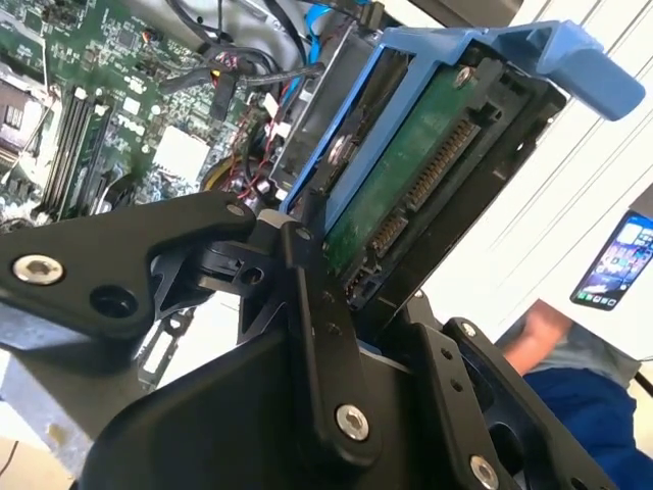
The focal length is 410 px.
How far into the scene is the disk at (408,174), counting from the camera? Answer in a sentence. That's 10.7 cm.
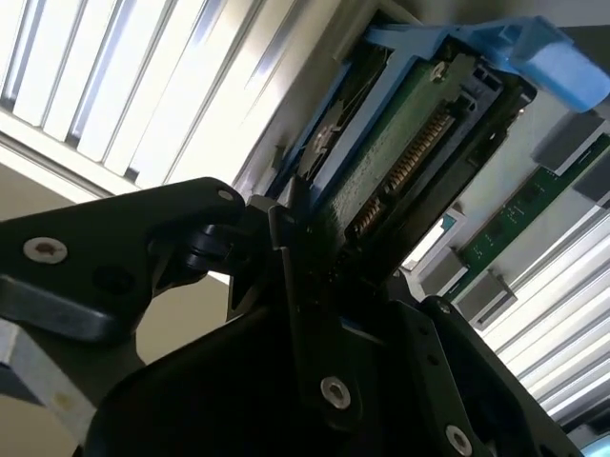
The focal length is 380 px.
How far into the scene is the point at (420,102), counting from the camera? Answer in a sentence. That's 10.7 cm.
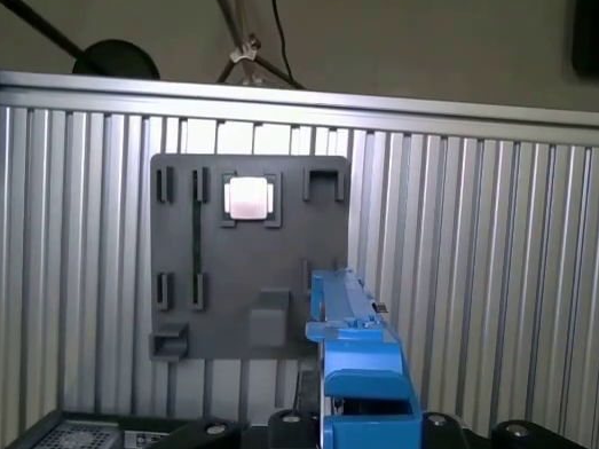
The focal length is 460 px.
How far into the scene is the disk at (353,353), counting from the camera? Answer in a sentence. That's 11.9 cm.
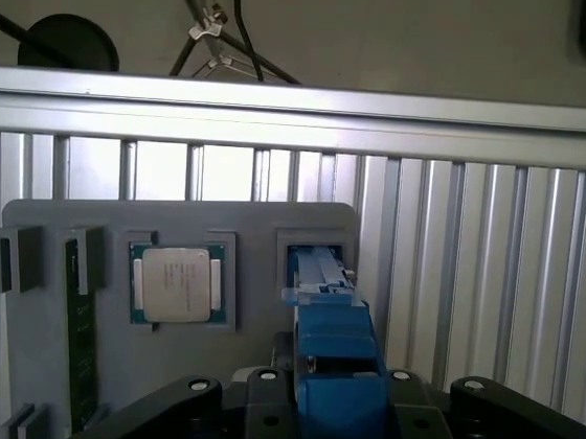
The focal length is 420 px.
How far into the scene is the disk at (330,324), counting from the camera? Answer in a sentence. That's 11.9 cm.
